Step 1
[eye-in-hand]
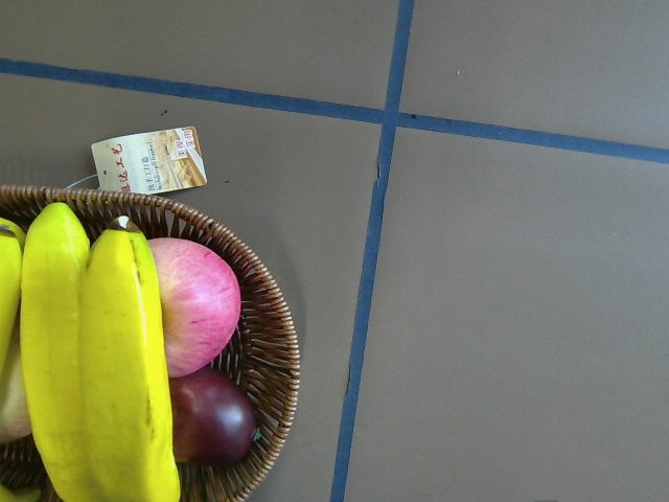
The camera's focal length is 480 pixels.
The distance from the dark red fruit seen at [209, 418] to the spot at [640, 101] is 366 mm.
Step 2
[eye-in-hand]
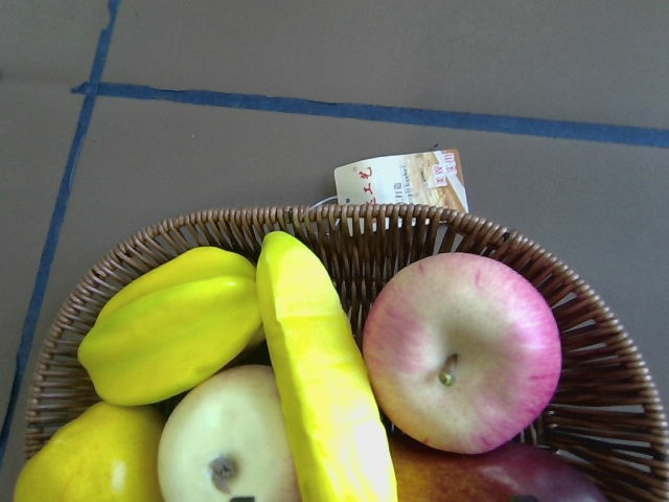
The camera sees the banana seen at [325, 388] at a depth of 186 mm.
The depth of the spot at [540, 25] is 278 mm.
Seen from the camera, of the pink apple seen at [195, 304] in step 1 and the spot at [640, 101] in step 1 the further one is the spot at [640, 101] in step 1.
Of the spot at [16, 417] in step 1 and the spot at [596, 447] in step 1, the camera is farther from the spot at [596, 447] in step 1.
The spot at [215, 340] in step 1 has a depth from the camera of 281 mm.
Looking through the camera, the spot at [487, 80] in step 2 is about 280 mm away.
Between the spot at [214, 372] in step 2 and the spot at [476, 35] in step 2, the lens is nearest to the spot at [214, 372] in step 2.
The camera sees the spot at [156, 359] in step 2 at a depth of 224 mm.
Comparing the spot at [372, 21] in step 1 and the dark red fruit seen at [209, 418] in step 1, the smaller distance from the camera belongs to the dark red fruit seen at [209, 418] in step 1.
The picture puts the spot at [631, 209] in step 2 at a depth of 253 mm.
